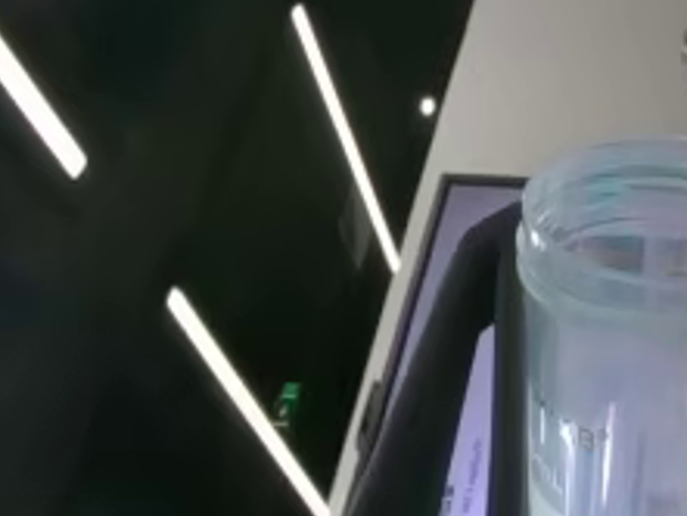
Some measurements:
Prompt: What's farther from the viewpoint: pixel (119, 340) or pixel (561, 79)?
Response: pixel (119, 340)

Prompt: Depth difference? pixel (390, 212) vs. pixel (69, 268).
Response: approx. 1.64 meters

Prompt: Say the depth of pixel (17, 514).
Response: approx. 4.48 meters

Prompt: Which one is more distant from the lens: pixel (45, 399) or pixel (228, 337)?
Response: pixel (228, 337)

